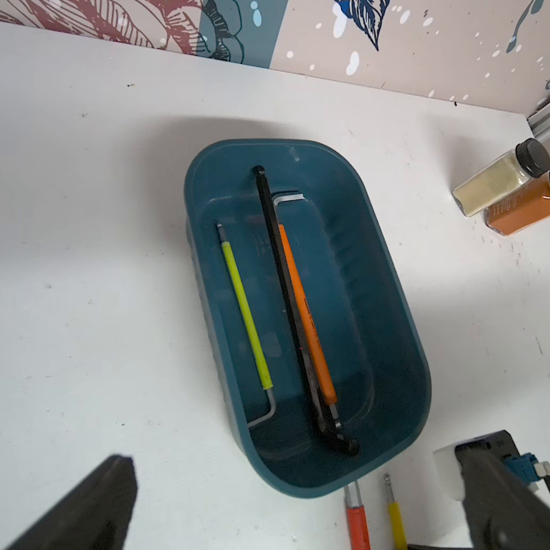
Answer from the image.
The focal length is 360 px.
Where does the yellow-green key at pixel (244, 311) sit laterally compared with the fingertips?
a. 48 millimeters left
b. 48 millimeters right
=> a
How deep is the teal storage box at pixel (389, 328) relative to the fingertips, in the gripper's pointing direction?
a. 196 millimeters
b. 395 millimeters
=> a
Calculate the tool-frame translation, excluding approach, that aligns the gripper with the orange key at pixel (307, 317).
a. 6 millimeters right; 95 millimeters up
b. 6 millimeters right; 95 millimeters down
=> b
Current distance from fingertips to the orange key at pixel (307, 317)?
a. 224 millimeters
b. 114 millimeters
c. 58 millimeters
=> a
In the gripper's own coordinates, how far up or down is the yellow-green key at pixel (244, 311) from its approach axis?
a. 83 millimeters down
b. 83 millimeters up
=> a
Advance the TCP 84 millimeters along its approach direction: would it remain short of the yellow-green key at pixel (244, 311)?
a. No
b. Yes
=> b
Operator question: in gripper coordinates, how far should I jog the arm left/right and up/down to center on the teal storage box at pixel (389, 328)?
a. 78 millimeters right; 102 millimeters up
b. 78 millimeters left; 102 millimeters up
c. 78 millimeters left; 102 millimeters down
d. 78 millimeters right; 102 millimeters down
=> d
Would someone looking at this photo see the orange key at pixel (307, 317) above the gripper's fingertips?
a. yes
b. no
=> a
